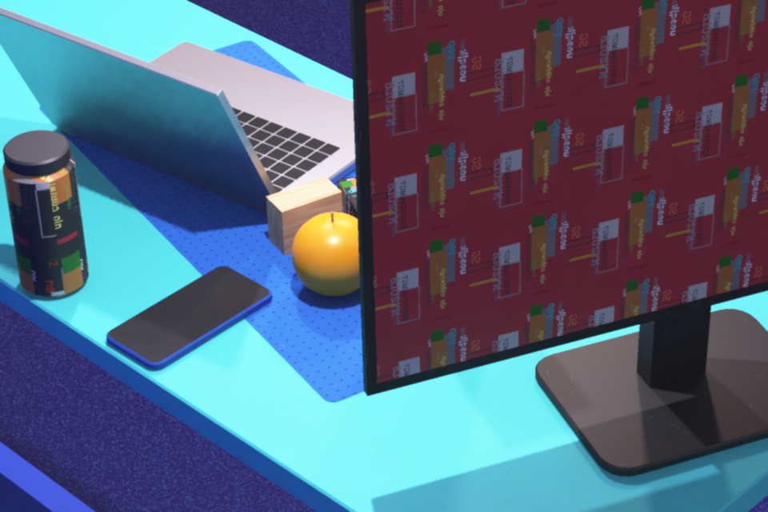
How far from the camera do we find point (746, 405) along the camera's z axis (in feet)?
5.697

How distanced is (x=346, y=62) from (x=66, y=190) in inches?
84.70

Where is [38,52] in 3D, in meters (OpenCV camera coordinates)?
(-0.344, -0.203, 2.007)

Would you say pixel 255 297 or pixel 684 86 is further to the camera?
pixel 255 297

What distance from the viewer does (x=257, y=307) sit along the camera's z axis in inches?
73.98

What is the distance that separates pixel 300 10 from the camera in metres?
4.146

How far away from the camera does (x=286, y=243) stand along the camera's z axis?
1948 mm

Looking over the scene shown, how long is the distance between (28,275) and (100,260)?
0.289 ft

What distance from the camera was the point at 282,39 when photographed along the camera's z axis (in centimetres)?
404.4

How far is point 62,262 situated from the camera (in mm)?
1881

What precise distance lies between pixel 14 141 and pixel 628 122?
0.597 meters

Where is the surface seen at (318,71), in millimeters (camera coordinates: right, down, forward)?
(-73, -206, 2251)

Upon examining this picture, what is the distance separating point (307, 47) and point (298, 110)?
1.875m

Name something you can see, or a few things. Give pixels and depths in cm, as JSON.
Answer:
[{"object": "phone", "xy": [189, 317], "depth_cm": 186.2}, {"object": "laptop", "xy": [186, 112], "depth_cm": 191.7}]

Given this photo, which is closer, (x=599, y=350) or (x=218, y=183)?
(x=599, y=350)

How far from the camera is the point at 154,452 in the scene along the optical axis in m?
3.003

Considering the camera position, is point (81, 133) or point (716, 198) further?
point (81, 133)

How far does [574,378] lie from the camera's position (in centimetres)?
177.3
